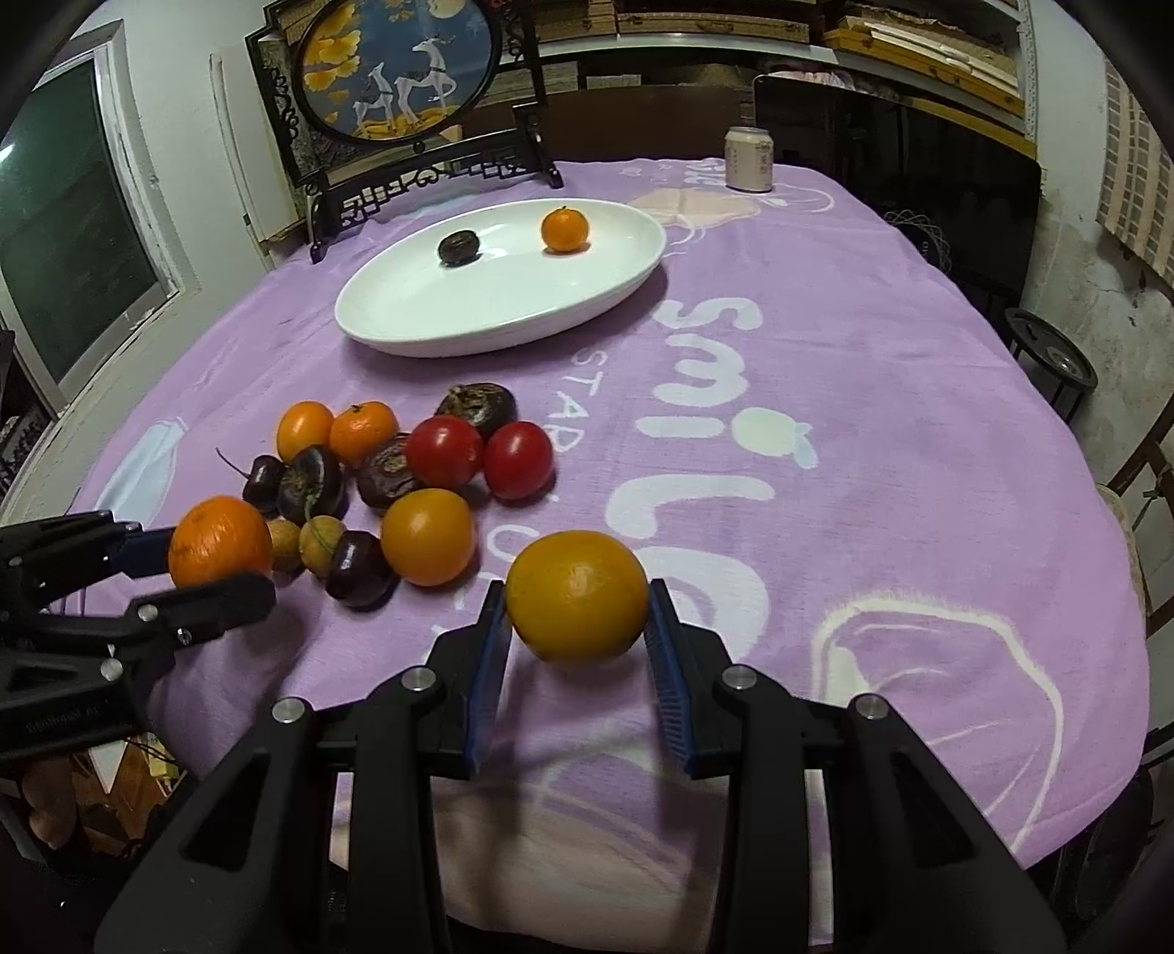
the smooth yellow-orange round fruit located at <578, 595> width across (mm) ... 35
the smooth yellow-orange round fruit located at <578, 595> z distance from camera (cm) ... 10.0
